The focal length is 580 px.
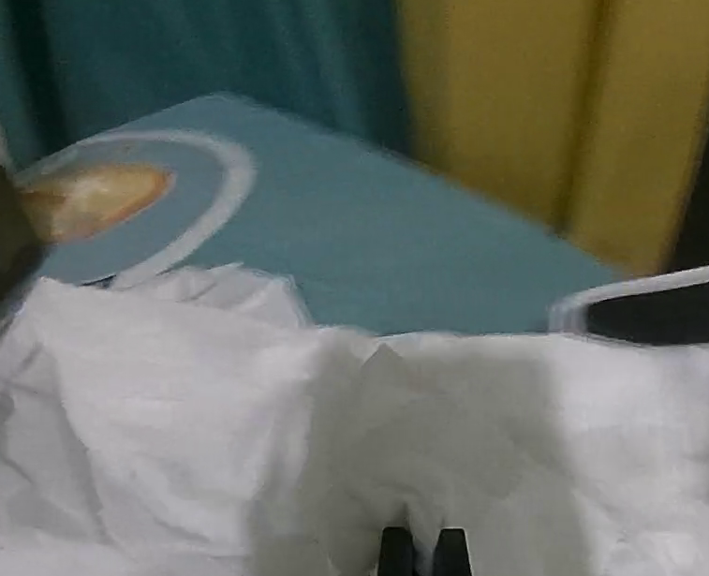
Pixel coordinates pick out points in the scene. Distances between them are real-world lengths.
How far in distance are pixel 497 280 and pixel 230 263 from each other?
6.65 inches

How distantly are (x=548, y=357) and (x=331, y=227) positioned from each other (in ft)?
0.822

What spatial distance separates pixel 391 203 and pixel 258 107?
0.297m

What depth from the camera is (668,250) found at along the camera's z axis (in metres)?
0.384

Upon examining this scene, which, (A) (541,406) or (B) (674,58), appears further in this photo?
(B) (674,58)

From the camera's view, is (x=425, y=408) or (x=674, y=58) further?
(x=674, y=58)

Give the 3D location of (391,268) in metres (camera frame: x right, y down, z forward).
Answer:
(0.022, -0.012, 0.357)

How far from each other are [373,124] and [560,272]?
0.815 feet

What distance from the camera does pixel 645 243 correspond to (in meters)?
0.372

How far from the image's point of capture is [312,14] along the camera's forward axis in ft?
1.541

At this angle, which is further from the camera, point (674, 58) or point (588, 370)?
point (674, 58)

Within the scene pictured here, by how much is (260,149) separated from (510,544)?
18.53 inches

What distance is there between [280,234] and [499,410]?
26.2 centimetres

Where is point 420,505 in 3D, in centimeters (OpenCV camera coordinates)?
(1.5, 5.2, 13.2)

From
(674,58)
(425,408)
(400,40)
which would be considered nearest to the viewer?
(425,408)

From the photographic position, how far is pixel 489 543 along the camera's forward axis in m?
0.127

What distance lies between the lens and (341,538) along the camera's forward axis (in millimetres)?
134

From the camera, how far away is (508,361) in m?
0.176

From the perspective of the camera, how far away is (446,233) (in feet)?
1.270

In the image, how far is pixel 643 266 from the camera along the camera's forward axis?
38.3 centimetres

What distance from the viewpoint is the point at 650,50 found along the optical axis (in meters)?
0.302

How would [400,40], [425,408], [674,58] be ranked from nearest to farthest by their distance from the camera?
[425,408] → [674,58] → [400,40]

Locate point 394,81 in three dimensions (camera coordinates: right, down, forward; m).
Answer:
(0.032, -0.187, 0.497)
